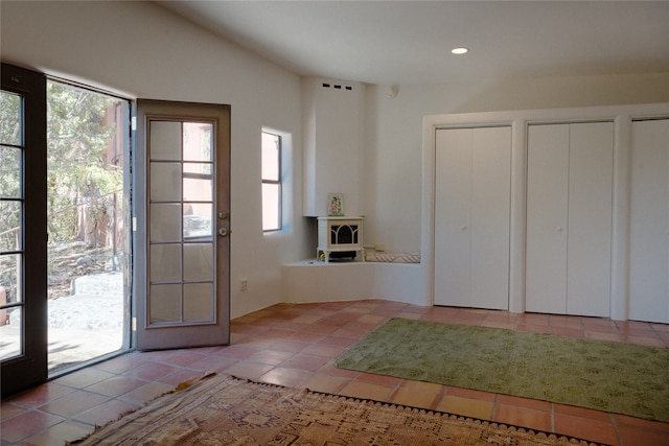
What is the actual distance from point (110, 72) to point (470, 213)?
12.4ft

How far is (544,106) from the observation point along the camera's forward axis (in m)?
5.52

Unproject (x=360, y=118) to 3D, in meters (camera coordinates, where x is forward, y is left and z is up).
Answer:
(6.04, -0.34, 1.38)

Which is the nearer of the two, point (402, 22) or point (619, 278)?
point (402, 22)

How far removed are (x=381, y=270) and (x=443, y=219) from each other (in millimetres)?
992

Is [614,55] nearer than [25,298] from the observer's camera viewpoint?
No

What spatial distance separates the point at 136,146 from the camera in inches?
143

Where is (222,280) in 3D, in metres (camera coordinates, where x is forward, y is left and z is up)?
(3.83, 0.94, -0.48)

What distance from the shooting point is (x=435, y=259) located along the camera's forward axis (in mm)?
5312

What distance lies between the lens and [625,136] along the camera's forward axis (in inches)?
183

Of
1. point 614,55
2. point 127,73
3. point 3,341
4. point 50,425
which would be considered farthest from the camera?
point 614,55

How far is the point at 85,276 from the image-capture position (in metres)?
6.19

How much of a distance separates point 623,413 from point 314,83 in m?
4.68

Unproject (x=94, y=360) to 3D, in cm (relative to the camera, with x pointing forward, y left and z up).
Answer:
(339, 177, -102)

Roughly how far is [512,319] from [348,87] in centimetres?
343

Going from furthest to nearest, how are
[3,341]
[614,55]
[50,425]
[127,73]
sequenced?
[614,55] > [127,73] > [3,341] > [50,425]

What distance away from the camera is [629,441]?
2.30 metres

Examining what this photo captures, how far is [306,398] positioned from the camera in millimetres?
2746

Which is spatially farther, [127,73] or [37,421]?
[127,73]

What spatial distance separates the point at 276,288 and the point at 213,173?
6.63ft

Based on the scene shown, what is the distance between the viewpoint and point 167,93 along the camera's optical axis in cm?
389

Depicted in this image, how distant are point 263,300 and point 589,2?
13.4 feet

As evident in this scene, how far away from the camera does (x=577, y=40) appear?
423 centimetres
